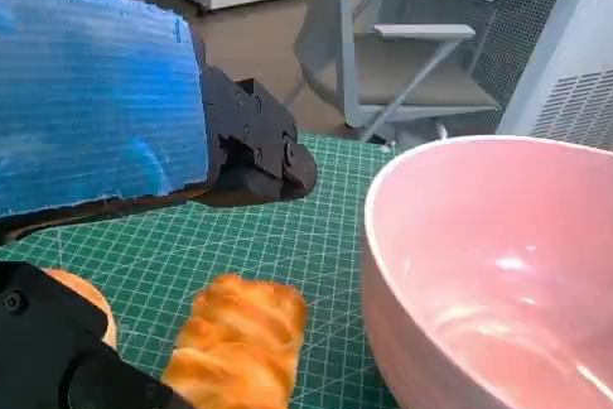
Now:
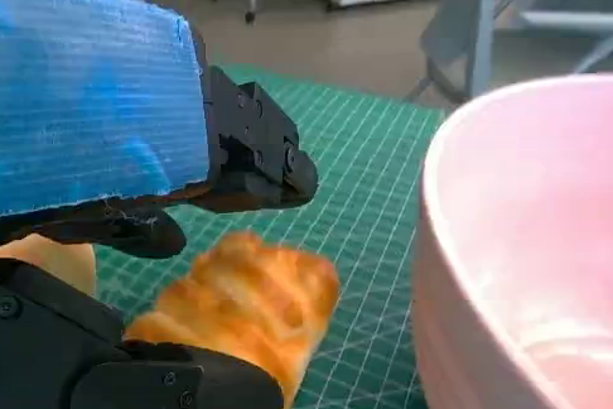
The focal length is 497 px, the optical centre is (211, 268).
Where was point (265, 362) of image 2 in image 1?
[275, 372]
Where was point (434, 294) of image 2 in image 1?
[387, 314]
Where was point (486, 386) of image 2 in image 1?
[428, 366]
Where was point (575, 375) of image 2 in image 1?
[465, 340]
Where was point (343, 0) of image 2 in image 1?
[212, 4]
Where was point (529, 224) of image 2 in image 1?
[423, 241]
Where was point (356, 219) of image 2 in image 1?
[294, 242]
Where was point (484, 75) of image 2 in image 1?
[352, 78]
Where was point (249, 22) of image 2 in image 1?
hidden
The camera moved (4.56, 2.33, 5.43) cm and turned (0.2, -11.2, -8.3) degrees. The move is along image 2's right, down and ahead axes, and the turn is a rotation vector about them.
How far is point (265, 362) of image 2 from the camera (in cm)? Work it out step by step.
Same point in image 1: (275, 372)
Lens distortion: small
With the camera's turn undone = (275, 372) rotated by (-0.2, 11.2, 8.3) degrees = (360, 394)
Shift in x = 360 - 265 = 95 px
Pixels from centre = 360 - 211 = 149 px
Depth = (focal length · move right - pixels from centre · move ahead) / shift = (497 · 4.56 - 149 · 5.43) / 95 = (2266.32 - 809.07) / 95 = 1457.25 / 95 = 15.3 cm
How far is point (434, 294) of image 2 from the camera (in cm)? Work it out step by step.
Same point in image 1: (387, 314)
Lens distortion: small
With the camera's turn undone = (387, 314) rotated by (-0.2, 11.2, 8.3) degrees = (496, 355)
Shift in x = 496 - 434 = 62 px
Pixels from centre = 496 - 211 = 285 px
Depth = (focal length · move right - pixels from centre · move ahead) / shift = (497 · 4.56 - 285 · 5.43) / 62 = (2266.32 - 1547.55) / 62 = 718.77 / 62 = 11.6 cm
